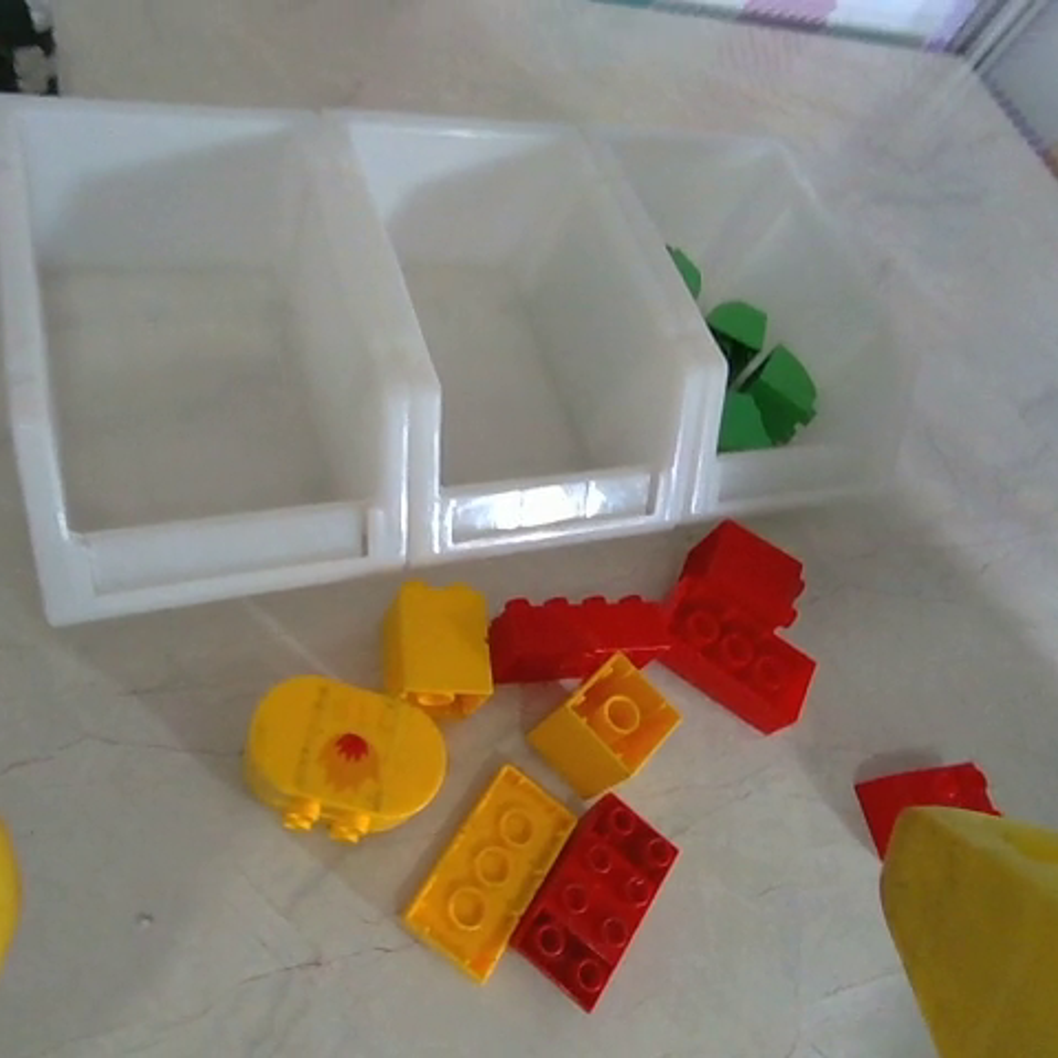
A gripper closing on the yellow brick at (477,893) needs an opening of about 31 millimeters.
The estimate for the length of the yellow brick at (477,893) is 64 millimeters.
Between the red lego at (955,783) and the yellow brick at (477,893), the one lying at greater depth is the red lego.
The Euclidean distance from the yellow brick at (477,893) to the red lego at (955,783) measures 203 millimeters.
